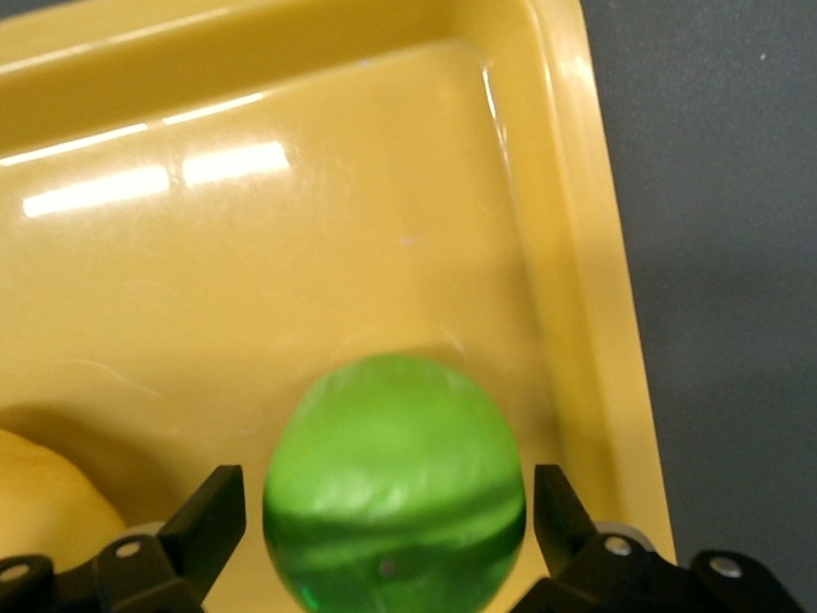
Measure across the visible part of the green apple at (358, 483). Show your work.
True size ≈ 7.0 cm
Edge pixels: (264, 483), (524, 483)
Size in pixels = 524 − 264 = 260 px
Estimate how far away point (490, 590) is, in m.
0.129
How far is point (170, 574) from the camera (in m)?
0.096
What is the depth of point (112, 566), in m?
0.100
